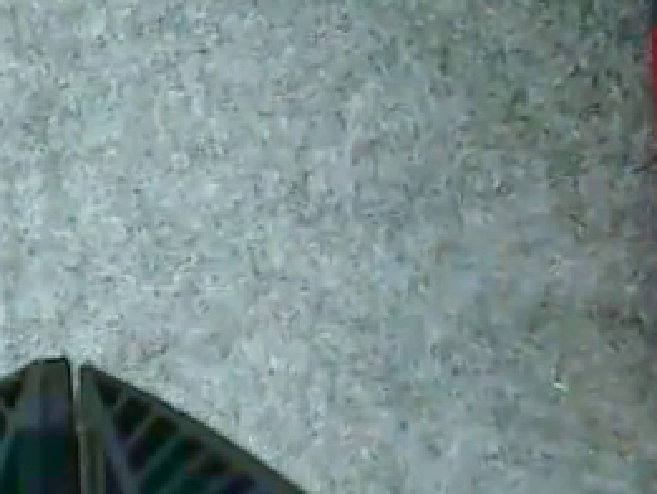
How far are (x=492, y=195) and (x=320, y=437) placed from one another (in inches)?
2.80

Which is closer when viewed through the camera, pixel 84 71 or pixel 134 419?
pixel 134 419

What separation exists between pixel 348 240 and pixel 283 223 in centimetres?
1.6

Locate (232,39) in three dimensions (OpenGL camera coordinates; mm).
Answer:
(-23, 51, -276)

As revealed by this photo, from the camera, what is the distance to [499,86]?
0.281 m

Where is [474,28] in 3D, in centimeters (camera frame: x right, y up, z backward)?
(3.5, 5.2, -28.0)

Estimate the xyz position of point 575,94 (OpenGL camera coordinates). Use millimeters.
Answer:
(58, 36, -282)

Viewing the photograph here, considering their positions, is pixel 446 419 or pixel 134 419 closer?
pixel 134 419

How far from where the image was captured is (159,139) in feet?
0.903

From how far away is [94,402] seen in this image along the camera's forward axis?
123 mm

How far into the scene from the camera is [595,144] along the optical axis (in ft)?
0.927

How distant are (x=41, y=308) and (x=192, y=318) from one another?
0.038 m

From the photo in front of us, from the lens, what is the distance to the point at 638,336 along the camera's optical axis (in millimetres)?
285

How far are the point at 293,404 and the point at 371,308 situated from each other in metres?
0.030

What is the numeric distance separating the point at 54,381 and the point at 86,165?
6.15 inches

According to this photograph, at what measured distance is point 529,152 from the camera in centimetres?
28.2

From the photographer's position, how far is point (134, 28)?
0.898ft

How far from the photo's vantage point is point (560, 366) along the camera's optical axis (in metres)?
0.284

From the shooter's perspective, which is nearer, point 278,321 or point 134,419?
point 134,419

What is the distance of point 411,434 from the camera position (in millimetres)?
283

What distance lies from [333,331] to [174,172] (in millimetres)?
54
